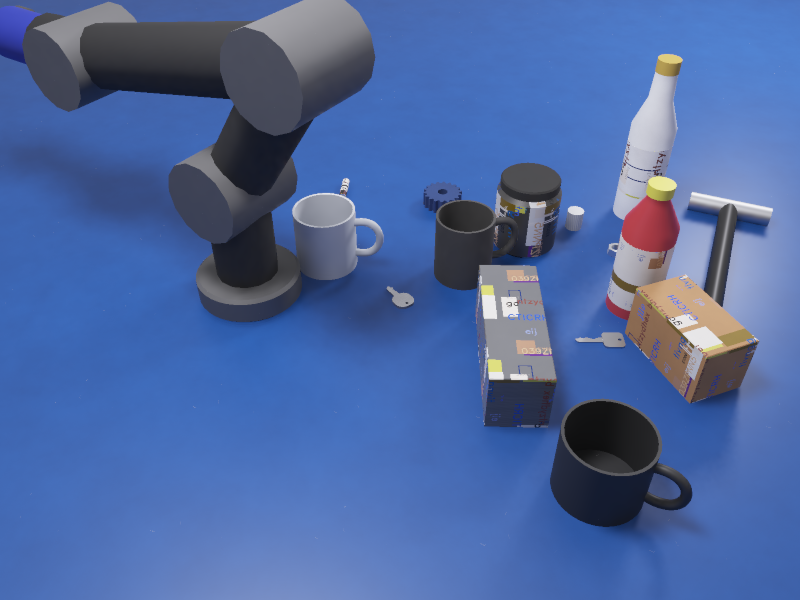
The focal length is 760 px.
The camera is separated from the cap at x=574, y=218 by 1059 millimetres.
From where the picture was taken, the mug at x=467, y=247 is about 927 millimetres away.
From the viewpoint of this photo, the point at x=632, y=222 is 859 millimetres away.
